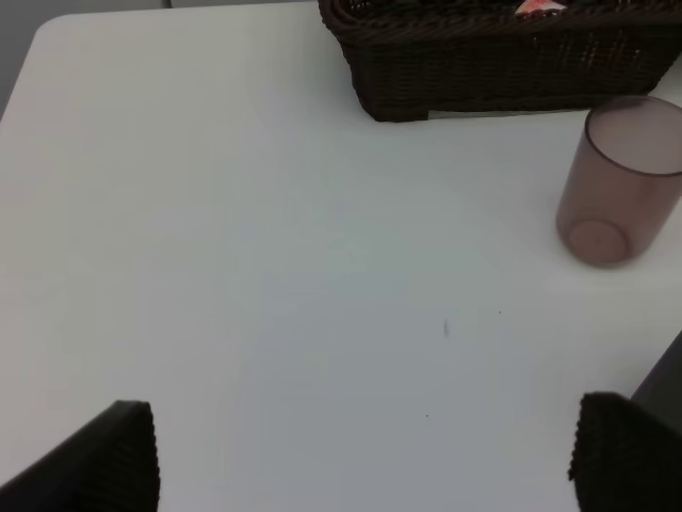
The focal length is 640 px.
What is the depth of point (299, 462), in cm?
37.9
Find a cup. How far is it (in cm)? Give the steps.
Position in the image: (623, 179)
Edges: (598, 267), (652, 97)
Size in pixels = sqrt((652 - 598)^2 + (267 - 97)^2) = 178 px
Physical size ≈ 11.8 cm
Depth = focal length * physical size / size in pixels = 640 * 11.8 / 178 = 42.4 cm
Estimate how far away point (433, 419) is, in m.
0.39
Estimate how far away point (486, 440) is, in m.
0.38
